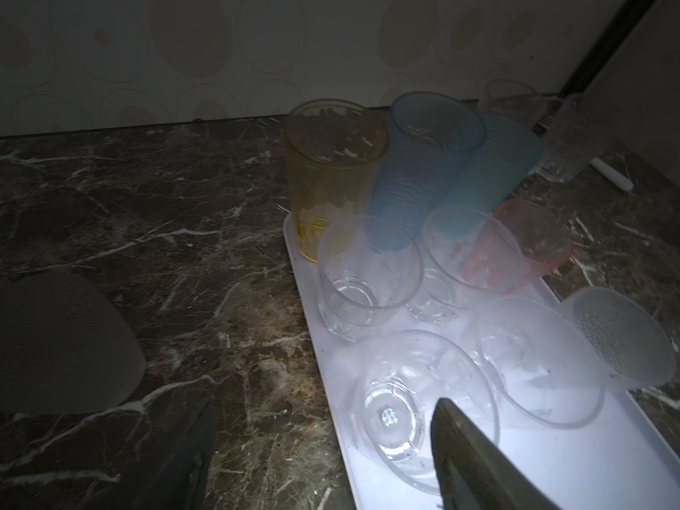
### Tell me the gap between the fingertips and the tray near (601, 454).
12.0 inches.

